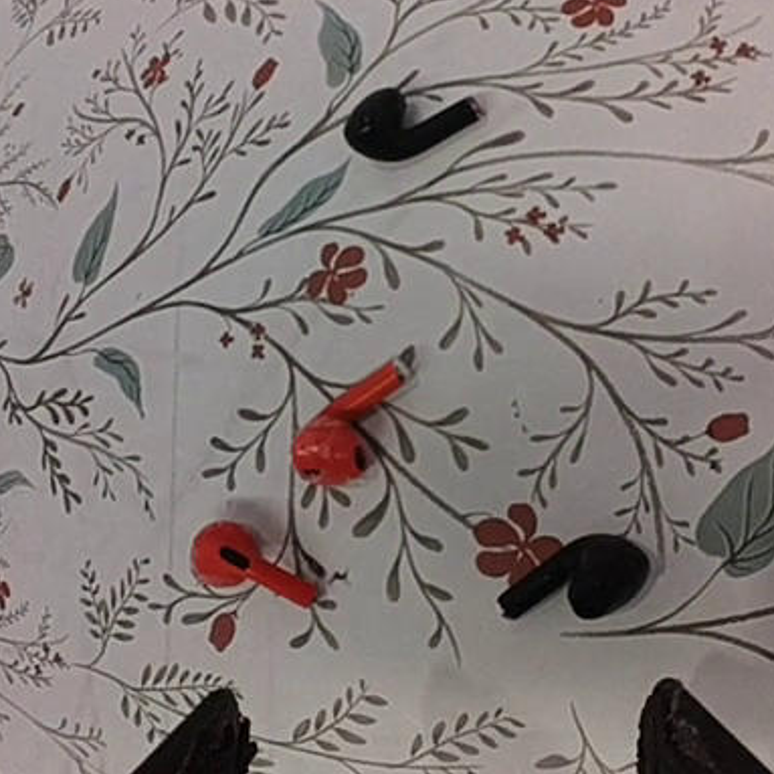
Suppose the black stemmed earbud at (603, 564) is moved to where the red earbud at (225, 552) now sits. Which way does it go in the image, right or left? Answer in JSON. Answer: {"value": "left"}
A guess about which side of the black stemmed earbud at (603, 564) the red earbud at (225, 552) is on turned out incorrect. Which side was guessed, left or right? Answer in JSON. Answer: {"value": "right"}
